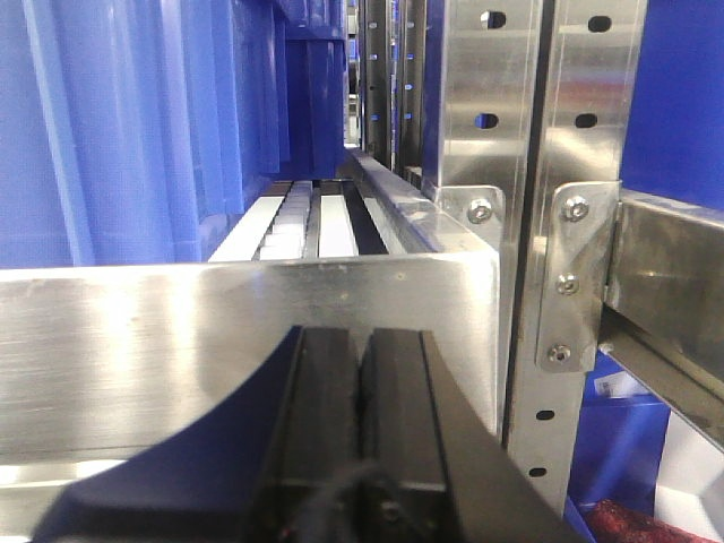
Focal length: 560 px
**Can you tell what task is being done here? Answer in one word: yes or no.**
No

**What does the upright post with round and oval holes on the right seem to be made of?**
It seems to be made of shiny metal, probably steel.

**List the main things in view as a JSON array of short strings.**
["dark gripper fingers", "metal frame", "upright metal posts with holes", "bolts", "blue panels", "white strips", "red item at the lower right"]

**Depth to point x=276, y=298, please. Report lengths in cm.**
16.4 cm

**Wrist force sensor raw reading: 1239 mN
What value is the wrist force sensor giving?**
The wrist force sensor reads 1239 mN.

